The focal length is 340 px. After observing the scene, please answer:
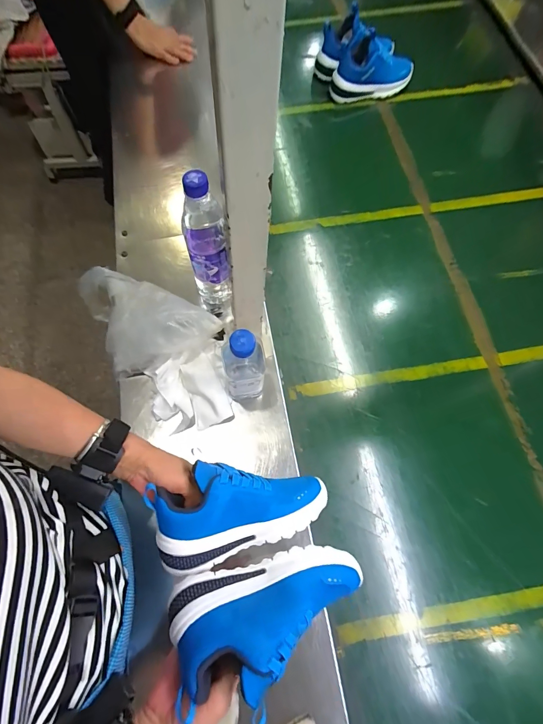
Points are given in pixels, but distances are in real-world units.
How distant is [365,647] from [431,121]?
1.34 meters

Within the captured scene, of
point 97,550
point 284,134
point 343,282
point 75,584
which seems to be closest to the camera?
point 75,584

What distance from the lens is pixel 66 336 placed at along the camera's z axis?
131.7cm

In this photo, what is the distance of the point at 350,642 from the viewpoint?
0.44 meters

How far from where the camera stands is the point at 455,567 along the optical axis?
0.49 m

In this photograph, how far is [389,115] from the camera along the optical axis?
90.7 cm

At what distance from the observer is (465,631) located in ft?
1.48

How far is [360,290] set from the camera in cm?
67.5

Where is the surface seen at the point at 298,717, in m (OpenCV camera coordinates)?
(0.032, 0.437, 0.379)

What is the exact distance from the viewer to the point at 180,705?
0.25 m

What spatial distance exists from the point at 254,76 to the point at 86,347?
1.30 metres

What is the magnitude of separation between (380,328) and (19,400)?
0.56m

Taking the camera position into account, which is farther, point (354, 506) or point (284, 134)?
point (284, 134)

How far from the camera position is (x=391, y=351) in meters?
0.62

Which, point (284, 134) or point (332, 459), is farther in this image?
point (284, 134)

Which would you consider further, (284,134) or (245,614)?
(284,134)

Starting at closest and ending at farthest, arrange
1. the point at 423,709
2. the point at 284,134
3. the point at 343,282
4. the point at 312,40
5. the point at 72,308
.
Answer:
the point at 423,709, the point at 343,282, the point at 284,134, the point at 312,40, the point at 72,308

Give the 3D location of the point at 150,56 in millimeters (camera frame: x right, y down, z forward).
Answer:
(-310, -757, 885)

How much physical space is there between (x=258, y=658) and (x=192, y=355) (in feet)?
1.29

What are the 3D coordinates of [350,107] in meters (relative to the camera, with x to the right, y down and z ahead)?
(0.181, -0.602, 0.880)

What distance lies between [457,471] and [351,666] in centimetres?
31.7

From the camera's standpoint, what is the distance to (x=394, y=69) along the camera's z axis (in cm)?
85.1

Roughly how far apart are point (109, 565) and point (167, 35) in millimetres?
1127
